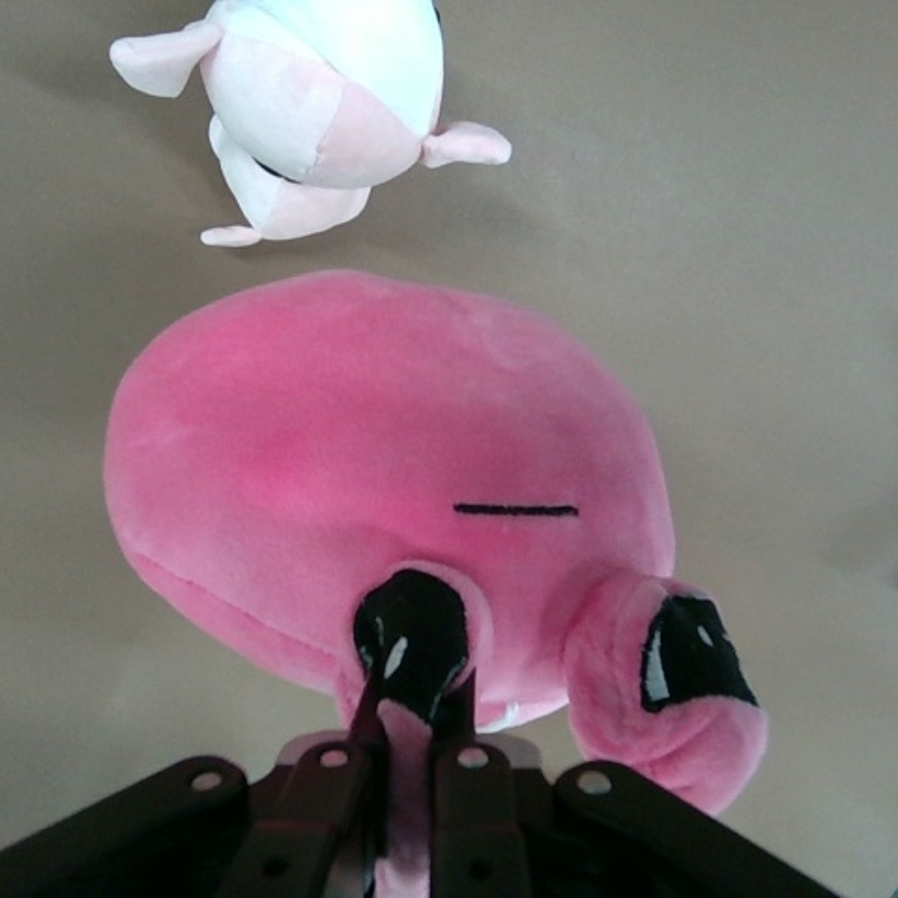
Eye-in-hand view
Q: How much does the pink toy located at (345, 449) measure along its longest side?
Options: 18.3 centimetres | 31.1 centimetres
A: 18.3 centimetres
